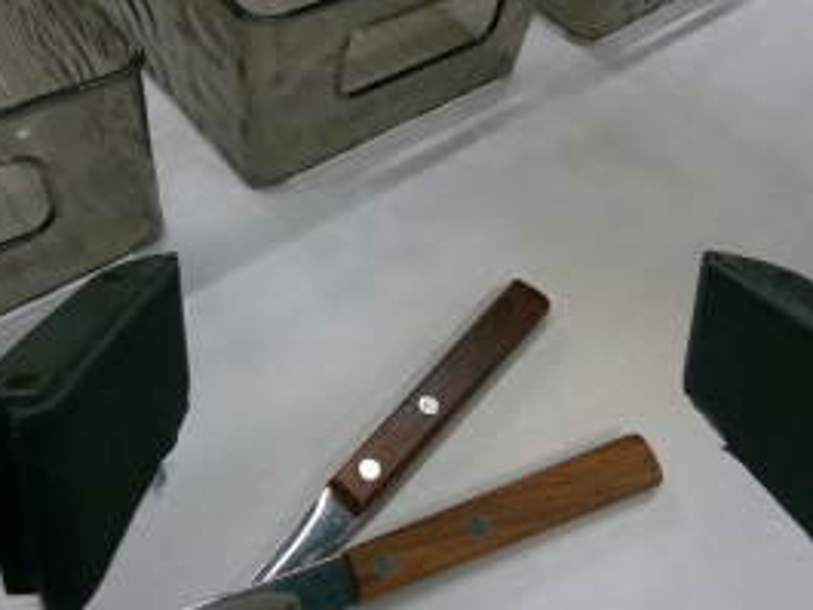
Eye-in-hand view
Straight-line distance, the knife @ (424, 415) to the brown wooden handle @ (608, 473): 2 inches.
